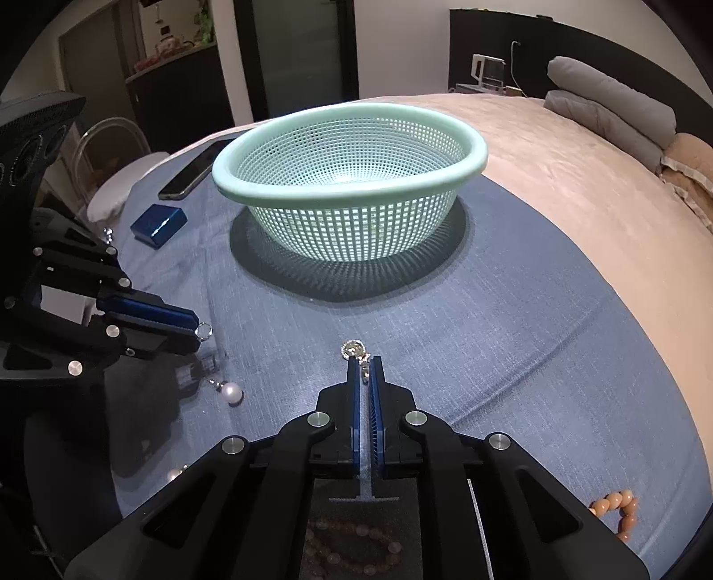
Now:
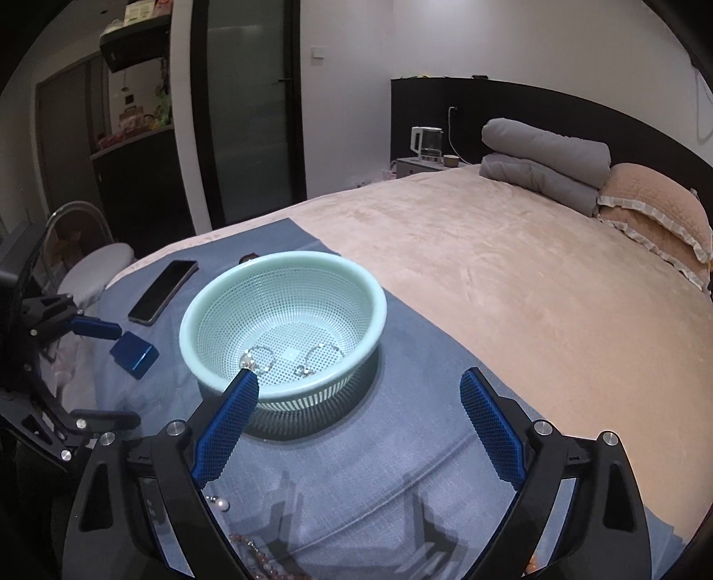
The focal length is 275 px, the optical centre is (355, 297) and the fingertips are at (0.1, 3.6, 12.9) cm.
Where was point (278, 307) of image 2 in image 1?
[339, 161]
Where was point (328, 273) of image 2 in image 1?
[405, 124]
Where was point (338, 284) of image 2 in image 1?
[417, 135]
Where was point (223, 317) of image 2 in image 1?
[271, 164]
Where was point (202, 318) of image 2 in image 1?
[244, 158]
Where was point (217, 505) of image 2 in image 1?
[224, 396]
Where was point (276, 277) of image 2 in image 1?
[340, 128]
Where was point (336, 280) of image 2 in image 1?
[415, 133]
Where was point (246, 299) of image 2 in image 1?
[300, 148]
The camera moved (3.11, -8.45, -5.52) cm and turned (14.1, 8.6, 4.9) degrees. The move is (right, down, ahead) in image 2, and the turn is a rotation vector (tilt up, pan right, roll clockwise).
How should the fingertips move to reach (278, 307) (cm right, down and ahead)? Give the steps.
Same point in image 1: (339, 161)
Lens distortion: too large to triangulate
Depth ≈ 35.2 cm
Right of the camera ≈ -10.2 cm
Down from the camera ≈ 1.4 cm
Offset = (right, down, depth) - fingertips = (-10.2, 1.4, 35.2) - (0.1, 3.6, 12.9) = (-10.3, -2.2, 22.3) cm
Between the fingers? no
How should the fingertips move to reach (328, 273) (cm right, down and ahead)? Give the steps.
Same point in image 1: (405, 124)
Lens distortion: too large to triangulate
Depth ≈ 32.6 cm
Right of the camera = (x - centre x) · depth / focal length = (328 - 355) · 32.6 / 275 = -3.2 cm
Down from the camera = (y - centre y) · depth / focal length = (273 - 297) · 32.6 / 275 = -2.8 cm
Offset = (right, down, depth) - fingertips = (-3.2, -2.8, 32.6) - (0.1, 3.6, 12.9) = (-3.3, -6.4, 19.7) cm
Between the fingers? no
